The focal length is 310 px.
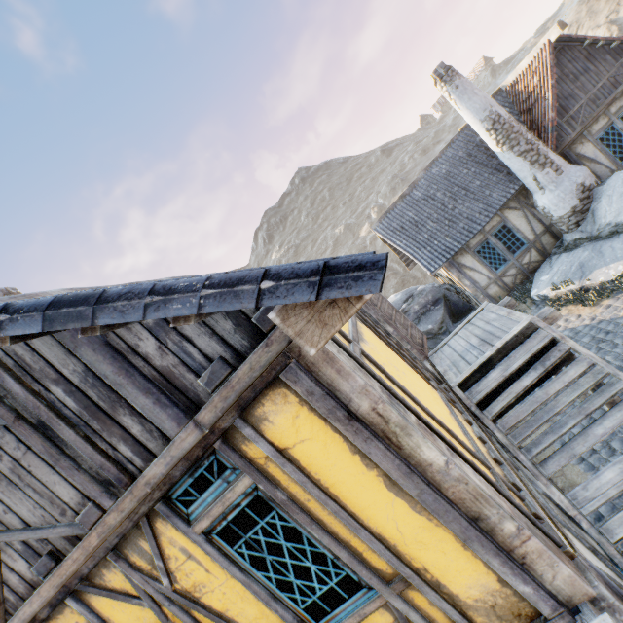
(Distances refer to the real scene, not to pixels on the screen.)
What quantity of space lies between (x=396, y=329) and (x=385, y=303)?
0.98 m

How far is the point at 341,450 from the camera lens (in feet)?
7.55

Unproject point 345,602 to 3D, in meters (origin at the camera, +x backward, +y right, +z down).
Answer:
(-2.53, 0.27, 2.36)

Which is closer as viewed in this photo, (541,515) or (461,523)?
(461,523)

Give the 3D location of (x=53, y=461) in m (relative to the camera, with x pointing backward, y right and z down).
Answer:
(-2.26, -1.87, 1.09)

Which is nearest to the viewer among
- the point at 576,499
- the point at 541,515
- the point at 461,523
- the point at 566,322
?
the point at 461,523

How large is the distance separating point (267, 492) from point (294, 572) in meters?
0.78

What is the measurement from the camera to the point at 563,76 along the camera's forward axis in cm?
1042

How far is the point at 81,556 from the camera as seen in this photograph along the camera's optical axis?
237 centimetres

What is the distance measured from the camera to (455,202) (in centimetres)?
1275

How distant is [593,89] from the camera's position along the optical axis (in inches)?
408

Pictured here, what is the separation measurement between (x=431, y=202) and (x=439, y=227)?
1.37 metres

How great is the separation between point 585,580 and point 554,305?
9642 mm

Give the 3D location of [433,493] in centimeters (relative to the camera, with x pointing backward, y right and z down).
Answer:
(-224, 88, 130)

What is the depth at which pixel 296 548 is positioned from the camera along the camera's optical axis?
2494 mm

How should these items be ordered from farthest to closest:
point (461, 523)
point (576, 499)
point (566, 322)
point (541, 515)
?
point (566, 322) > point (576, 499) > point (541, 515) > point (461, 523)

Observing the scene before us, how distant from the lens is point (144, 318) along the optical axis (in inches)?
50.5

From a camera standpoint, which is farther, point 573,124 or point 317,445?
point 573,124

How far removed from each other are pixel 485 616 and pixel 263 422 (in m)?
2.28

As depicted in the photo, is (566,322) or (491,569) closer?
(491,569)

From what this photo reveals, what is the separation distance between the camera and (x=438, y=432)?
2516mm

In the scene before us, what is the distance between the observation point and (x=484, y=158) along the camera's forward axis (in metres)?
12.6

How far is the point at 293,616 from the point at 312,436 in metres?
1.64
